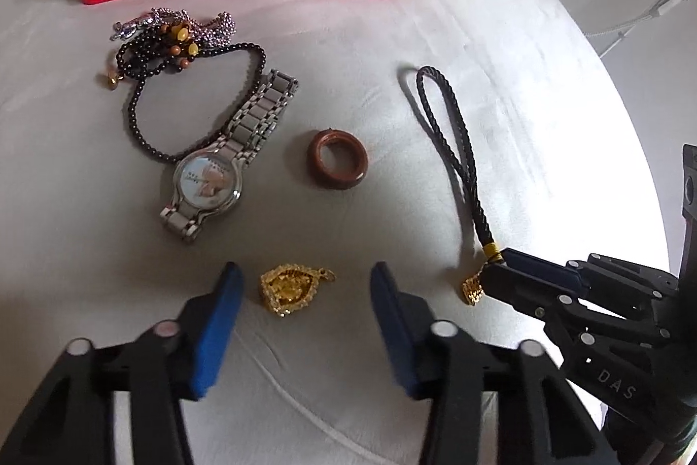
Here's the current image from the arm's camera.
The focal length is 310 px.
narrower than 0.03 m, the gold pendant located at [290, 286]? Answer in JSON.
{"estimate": true}
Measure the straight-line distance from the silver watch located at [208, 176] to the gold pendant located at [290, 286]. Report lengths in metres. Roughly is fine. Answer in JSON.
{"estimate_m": 0.06}
